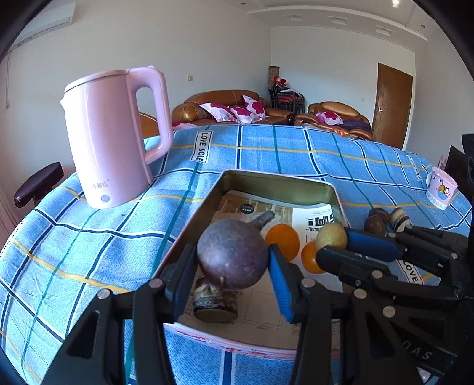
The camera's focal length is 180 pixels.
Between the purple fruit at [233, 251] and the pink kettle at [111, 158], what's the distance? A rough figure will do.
My estimate is 9 in.
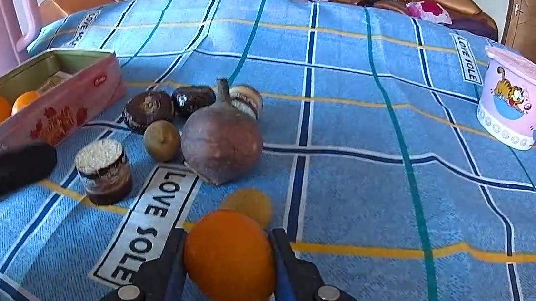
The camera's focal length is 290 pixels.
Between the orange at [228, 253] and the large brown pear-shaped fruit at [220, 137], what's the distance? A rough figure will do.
My estimate is 3 in.
